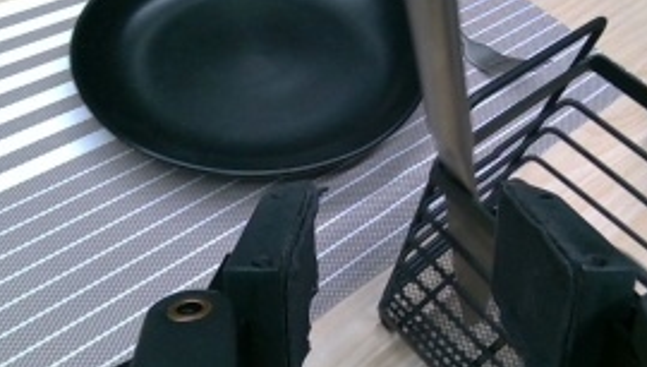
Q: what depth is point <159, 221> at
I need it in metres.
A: Estimated at 0.273 metres.
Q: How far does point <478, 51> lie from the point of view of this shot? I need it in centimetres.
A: 35.8 centimetres or so.
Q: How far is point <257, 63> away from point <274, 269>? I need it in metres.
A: I'd say 0.274 metres.
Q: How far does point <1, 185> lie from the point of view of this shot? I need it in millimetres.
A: It's about 281 millimetres away.
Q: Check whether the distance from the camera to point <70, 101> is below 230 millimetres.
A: No.
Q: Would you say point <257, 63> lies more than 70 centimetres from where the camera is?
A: No.
